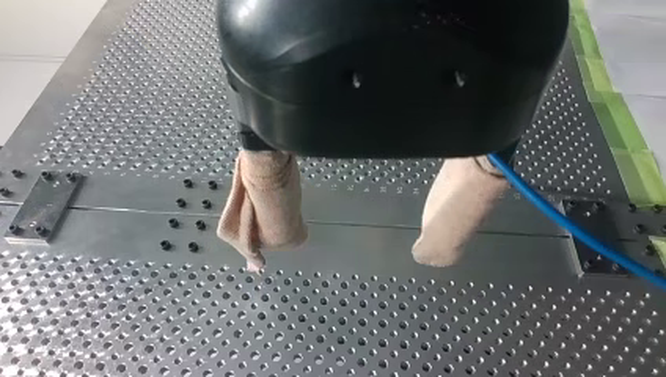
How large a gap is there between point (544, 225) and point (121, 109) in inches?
22.45

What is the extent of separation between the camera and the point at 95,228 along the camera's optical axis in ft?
1.766

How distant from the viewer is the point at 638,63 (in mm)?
751

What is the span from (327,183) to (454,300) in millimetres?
206

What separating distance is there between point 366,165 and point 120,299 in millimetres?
317

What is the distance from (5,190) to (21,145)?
0.266ft

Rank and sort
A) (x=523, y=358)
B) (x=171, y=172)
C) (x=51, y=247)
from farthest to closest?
(x=171, y=172)
(x=51, y=247)
(x=523, y=358)

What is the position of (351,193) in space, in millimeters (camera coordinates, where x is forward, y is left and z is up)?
(573, -15, 11)

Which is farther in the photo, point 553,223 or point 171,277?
point 553,223

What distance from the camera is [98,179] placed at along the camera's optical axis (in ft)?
1.914

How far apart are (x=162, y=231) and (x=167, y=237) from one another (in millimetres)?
11

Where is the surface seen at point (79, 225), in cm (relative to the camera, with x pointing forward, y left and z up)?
(54.0, 29.2, -2.5)

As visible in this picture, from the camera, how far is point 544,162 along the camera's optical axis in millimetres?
608

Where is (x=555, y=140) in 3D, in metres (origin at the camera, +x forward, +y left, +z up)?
(0.634, -0.287, 0.083)

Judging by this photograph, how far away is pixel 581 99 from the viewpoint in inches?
27.01

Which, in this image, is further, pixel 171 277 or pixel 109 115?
pixel 109 115

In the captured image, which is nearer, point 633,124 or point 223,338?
point 223,338

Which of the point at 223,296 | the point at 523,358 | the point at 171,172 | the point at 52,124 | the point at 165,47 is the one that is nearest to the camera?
the point at 523,358

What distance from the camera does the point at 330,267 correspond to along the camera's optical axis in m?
0.509

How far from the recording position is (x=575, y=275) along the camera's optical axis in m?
0.506

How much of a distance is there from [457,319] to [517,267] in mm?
94

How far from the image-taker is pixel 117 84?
70.0 cm

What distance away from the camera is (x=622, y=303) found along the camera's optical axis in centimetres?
48.7
